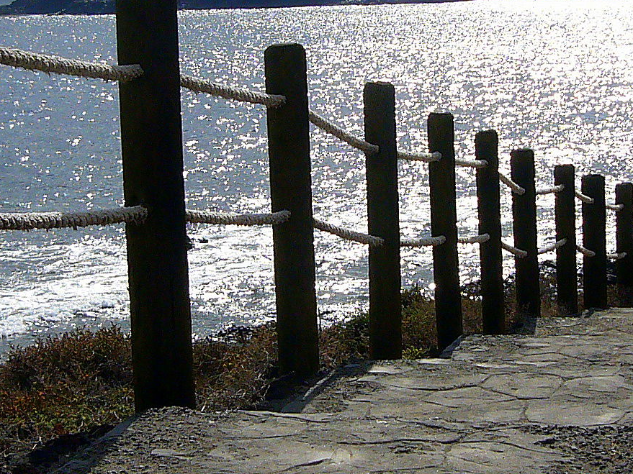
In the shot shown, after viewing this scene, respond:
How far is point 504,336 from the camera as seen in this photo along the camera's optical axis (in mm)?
7868

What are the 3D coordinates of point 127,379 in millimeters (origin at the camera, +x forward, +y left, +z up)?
(7947, 1152, -871)

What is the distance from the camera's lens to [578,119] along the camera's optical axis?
6384cm

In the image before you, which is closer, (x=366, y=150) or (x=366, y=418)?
(x=366, y=418)

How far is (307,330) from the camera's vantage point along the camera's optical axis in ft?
18.0

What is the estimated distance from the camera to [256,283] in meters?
25.5

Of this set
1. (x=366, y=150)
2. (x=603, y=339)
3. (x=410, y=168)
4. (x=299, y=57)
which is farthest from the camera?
(x=410, y=168)

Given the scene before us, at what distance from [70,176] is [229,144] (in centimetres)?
1295

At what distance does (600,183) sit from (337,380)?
7.41 m

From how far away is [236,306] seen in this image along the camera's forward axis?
23509 mm

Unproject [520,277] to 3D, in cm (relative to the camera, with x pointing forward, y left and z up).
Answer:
(988, -154, -31)

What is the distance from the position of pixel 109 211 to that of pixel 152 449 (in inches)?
28.1

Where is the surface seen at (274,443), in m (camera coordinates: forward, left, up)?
(3.94, 0.13, -0.63)

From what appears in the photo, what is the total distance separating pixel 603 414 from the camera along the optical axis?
457cm

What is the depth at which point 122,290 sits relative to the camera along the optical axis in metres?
24.6

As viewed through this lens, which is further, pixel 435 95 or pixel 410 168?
pixel 435 95

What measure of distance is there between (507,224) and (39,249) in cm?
1152

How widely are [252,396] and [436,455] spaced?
1575mm

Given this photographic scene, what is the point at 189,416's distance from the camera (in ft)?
13.6

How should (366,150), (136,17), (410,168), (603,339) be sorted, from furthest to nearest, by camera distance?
(410,168), (603,339), (366,150), (136,17)

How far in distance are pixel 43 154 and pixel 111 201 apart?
539 inches

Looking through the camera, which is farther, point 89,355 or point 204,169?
point 204,169

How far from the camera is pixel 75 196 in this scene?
4064cm
